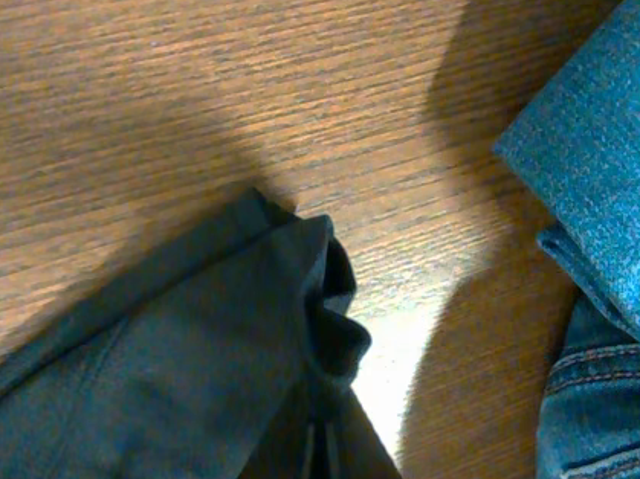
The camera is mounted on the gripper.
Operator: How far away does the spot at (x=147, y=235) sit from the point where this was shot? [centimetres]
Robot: Approximately 13.7 cm.
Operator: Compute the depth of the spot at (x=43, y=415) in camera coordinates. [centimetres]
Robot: Approximately 13.6 cm.
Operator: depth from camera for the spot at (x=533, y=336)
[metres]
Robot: Approximately 0.173 m.
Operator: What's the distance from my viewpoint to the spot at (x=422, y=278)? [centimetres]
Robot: Approximately 16.0 cm.
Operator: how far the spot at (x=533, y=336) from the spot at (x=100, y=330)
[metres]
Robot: Approximately 0.141 m.
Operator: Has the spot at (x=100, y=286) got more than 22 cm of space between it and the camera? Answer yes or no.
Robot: No.
